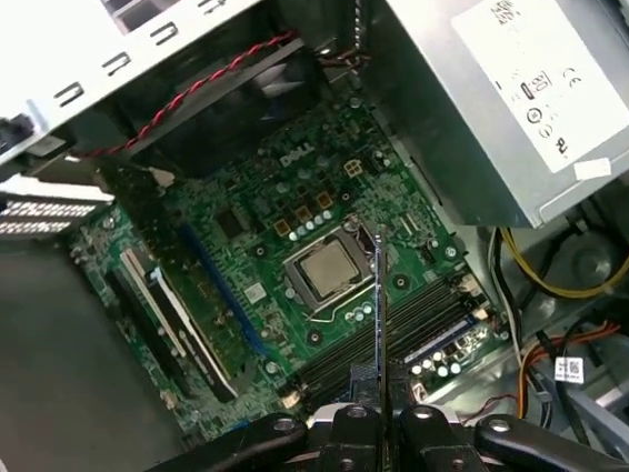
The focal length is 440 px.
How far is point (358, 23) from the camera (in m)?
0.248
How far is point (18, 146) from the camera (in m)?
0.170
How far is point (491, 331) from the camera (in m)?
0.324
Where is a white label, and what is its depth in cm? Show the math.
Pixel: (559, 94)
Edges: (502, 98), (583, 43)
Size in pixels = √((583 - 502)² + (98 - 43)²) = 98 px
Real size ≈ 4.2 cm
Distance from the camera = focal length × real size / size in pixels = 440 × 4.2 / 98 = 18.9 cm
